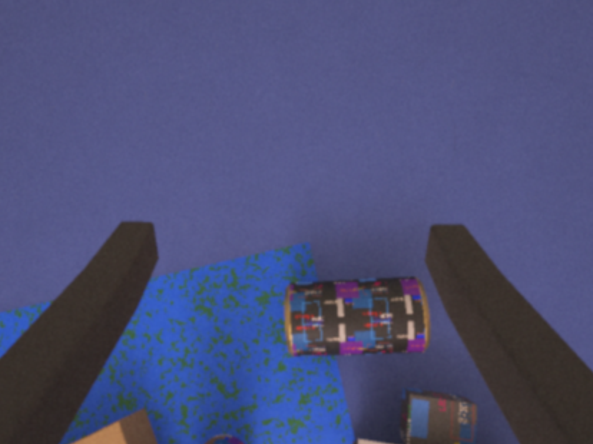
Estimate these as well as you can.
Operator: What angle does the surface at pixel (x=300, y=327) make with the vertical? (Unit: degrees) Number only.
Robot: 78
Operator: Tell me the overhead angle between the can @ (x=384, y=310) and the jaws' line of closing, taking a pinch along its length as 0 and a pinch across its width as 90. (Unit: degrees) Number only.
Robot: 3
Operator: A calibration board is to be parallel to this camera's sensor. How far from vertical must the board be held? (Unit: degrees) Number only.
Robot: 79
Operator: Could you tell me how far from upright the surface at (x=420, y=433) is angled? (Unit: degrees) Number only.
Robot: 90
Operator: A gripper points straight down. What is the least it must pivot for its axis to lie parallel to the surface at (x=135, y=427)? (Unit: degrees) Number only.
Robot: 0
